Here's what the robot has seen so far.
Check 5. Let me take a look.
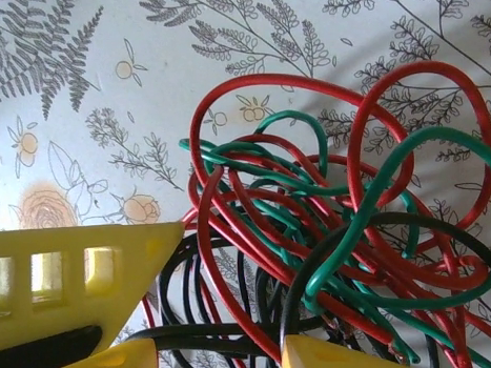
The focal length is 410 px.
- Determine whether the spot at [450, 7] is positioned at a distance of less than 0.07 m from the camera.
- nope
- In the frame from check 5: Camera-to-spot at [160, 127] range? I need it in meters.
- 0.184 m
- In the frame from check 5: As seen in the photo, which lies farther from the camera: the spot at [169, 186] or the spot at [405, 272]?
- the spot at [169, 186]
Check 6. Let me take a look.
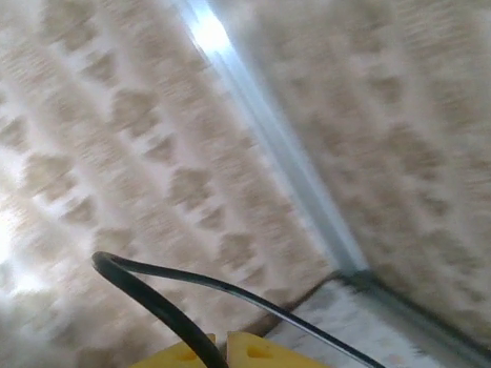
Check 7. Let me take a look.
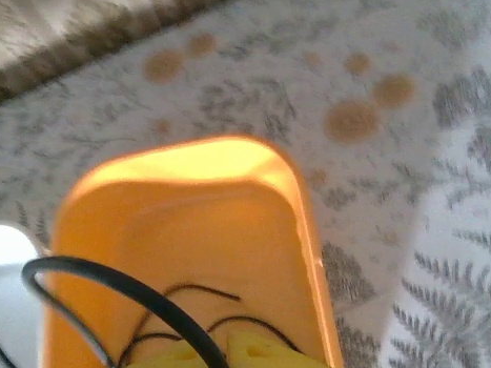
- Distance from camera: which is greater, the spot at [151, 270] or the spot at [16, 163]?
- the spot at [16, 163]
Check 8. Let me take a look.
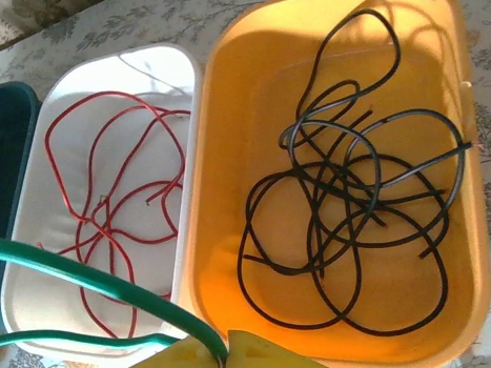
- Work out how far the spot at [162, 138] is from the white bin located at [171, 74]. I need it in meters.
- 0.059 m
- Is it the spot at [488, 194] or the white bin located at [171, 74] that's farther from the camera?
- the white bin located at [171, 74]
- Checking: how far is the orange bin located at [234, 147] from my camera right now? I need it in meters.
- 0.319 m
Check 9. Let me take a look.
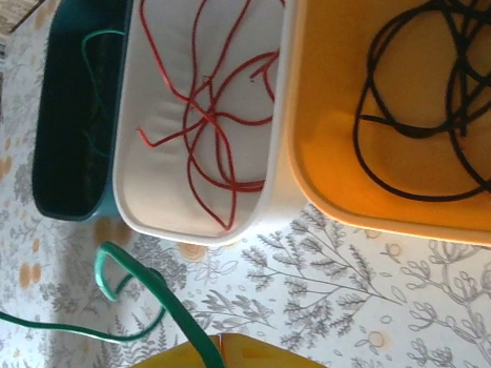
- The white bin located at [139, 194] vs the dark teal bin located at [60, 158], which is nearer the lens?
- the white bin
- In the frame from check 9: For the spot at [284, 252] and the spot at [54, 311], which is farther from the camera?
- the spot at [54, 311]
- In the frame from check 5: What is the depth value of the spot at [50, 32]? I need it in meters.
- 0.194 m
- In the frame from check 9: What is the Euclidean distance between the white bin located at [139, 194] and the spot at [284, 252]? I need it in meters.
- 0.127 m
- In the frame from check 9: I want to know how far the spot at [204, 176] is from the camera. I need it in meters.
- 0.347 m
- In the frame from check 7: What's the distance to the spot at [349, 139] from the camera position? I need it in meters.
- 0.318 m
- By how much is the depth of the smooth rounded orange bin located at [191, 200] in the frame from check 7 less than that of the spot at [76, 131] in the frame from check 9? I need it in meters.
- 0.152 m
